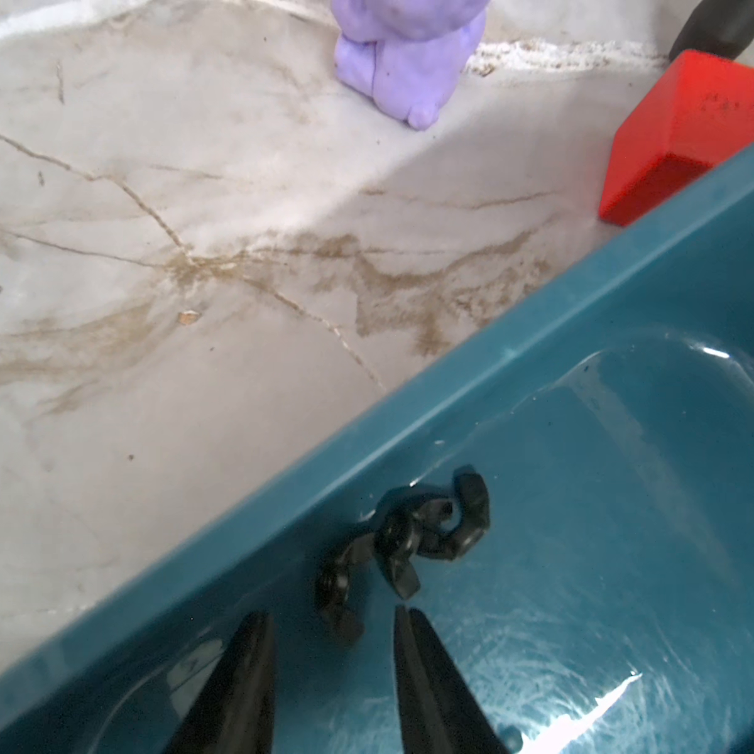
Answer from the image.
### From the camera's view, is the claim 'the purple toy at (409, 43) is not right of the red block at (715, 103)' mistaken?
no

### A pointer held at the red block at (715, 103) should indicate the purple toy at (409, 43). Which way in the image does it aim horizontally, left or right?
left

